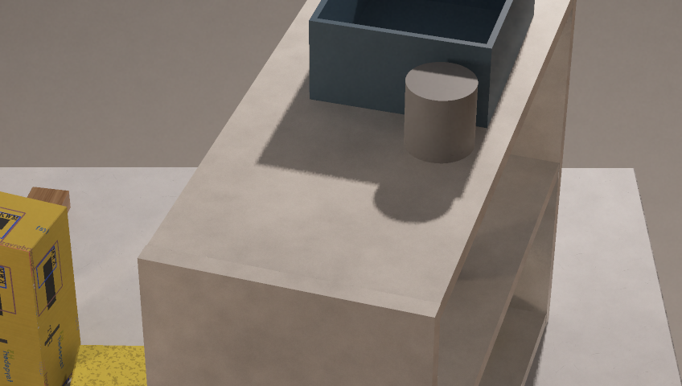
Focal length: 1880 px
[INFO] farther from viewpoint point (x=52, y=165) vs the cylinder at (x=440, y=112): point (x=52, y=165)
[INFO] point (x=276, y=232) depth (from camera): 4.5 feet
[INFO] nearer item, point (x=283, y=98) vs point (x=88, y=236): point (x=283, y=98)
